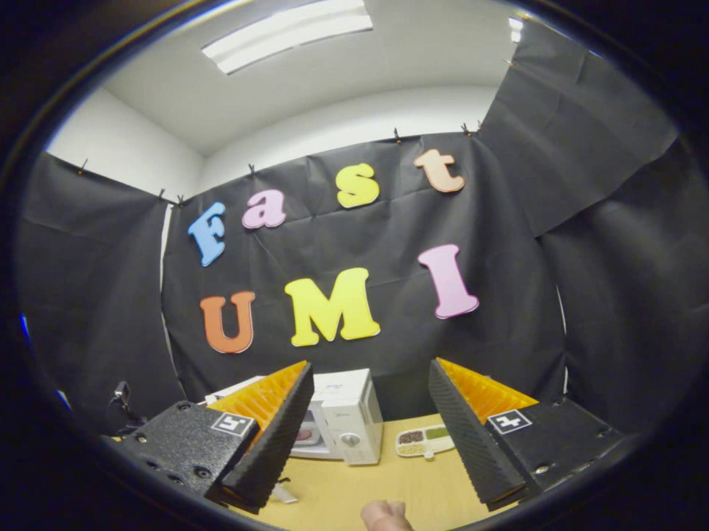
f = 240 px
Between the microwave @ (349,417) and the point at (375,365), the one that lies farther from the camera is the point at (375,365).
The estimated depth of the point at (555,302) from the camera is 70.0 cm.
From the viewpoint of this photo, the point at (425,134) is 110.2 cm away.
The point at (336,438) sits 40.1 cm from the camera.
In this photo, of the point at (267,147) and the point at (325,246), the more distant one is the point at (267,147).
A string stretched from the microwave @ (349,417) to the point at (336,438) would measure 8.5 cm.
